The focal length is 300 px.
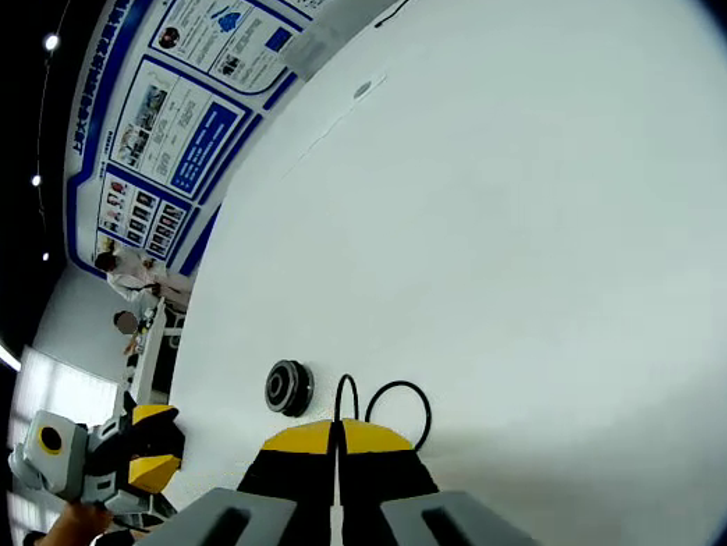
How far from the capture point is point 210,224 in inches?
108.91

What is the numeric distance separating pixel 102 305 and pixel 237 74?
3.58 meters

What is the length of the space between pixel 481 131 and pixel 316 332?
0.651 feet

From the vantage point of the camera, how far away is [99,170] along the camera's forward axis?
6.221ft

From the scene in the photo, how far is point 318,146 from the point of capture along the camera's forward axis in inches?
16.94

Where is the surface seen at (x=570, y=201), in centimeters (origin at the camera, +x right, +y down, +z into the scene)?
(10.4, -3.6, 11.9)

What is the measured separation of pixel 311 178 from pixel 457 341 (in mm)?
317

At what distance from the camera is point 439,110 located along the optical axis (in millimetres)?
233

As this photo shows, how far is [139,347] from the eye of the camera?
1.72 metres

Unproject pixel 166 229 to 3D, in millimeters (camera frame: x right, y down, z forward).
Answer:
(-2140, -505, 2694)

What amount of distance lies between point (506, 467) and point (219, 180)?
280.8 centimetres

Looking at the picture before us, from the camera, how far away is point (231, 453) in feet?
0.82

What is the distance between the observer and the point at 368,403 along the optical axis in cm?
16.2

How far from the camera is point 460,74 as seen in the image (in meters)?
0.23

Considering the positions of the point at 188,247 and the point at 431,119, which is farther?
the point at 188,247

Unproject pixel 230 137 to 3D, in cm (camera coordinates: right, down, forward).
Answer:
(-105.1, -111.8, 204.1)

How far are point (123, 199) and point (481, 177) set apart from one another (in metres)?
3.36

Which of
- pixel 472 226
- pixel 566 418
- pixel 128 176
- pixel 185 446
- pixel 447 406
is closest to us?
pixel 566 418

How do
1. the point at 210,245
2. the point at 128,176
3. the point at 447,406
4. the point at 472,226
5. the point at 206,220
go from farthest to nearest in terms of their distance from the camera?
the point at 206,220
the point at 128,176
the point at 210,245
the point at 472,226
the point at 447,406

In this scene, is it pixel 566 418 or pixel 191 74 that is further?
pixel 191 74

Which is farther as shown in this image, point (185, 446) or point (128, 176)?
point (128, 176)

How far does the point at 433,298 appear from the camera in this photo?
16.2 centimetres

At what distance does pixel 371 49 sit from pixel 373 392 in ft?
2.15
